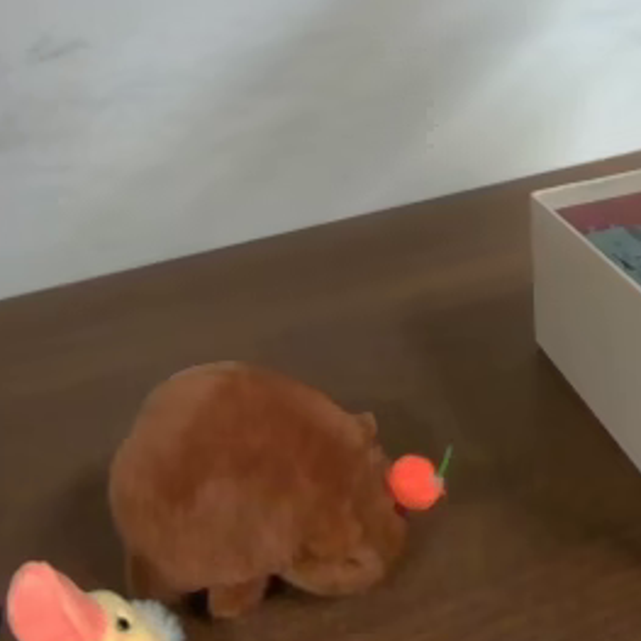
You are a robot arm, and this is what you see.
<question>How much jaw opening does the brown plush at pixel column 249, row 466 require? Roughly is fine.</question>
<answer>About 10 centimetres</answer>
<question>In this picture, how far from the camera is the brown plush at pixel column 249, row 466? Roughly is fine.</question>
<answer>About 28 centimetres</answer>
